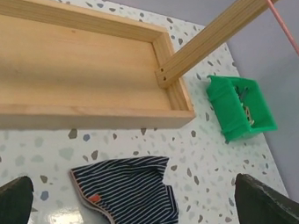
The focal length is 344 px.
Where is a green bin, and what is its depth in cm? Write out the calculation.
Position in the image: (240, 108)
Edge pixels: (228, 76), (251, 135)
Size in the image = √((251 − 228)² + (135 − 76)²) = 63 px
Real size ≈ 15.0 cm
Distance = focal length × real size ÷ size in the image = 344 × 15.0 ÷ 63 = 81.9 cm
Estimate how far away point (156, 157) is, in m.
0.627
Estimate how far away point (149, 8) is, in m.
0.873
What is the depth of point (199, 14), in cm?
96.1
